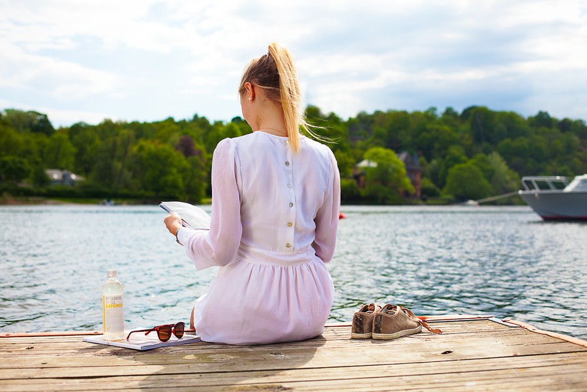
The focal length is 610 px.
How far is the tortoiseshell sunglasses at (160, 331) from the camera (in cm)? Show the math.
Edge pixels: (126, 340), (184, 329)
Physical size parallel to the image plane ~ 31.8 cm
Size in the image = sqrt((184 - 126)**2 + (340 - 329)**2) = 59 px
Distance from the camera = focal length * physical size / size in the image = 610 * 31.8 / 59 = 328.8 cm
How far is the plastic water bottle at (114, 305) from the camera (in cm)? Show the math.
Edge pixels: (111, 269), (114, 341)
Physical size parallel to the image plane ~ 39.9 cm
Size in the image = sqrt((114 - 111)**2 + (341 - 269)**2) = 72 px
Distance from the camera = focal length * physical size / size in the image = 610 * 39.9 / 72 = 338.0 cm
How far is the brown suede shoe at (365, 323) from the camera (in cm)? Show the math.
Edge pixels: (370, 303), (358, 339)
Physical size parallel to the image plane ~ 21.7 cm
Size in the image = sqrt((370 - 358)**2 + (339 - 303)**2) = 38 px
Distance from the camera = focal length * physical size / size in the image = 610 * 21.7 / 38 = 348.3 cm
